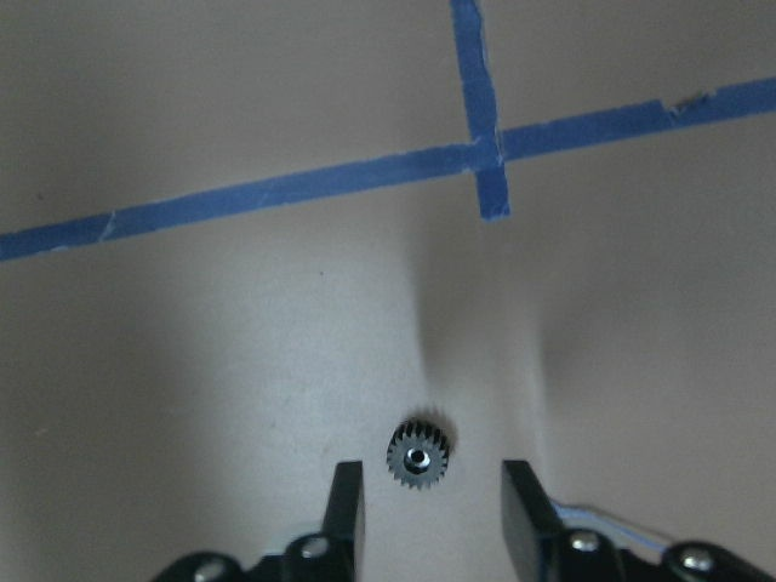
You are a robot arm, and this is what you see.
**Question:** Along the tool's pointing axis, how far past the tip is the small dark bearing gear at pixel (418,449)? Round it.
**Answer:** 4 cm

